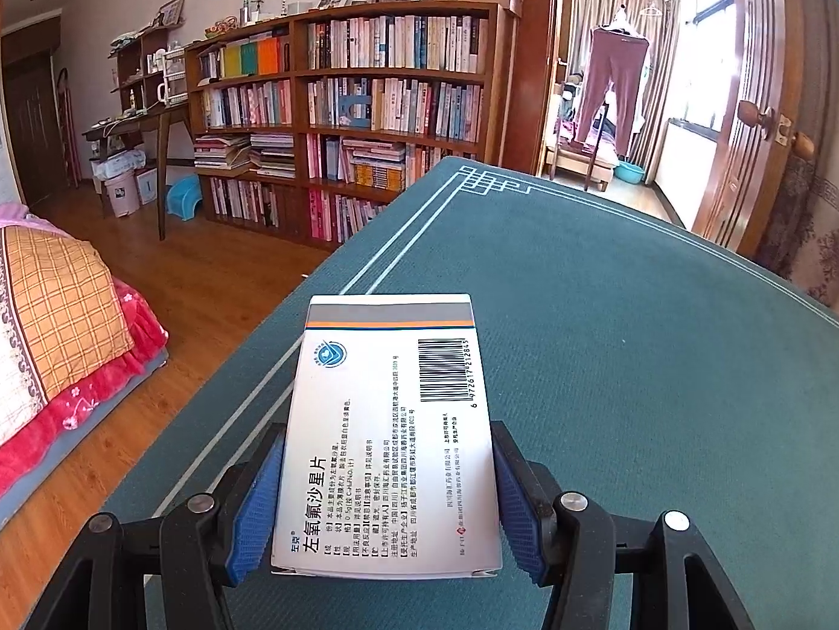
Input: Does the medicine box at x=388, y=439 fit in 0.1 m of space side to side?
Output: Yes
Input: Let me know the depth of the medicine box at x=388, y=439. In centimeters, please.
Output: 10.8
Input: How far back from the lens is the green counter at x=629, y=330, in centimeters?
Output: 21.2
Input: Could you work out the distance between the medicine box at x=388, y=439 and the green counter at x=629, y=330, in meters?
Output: 0.193
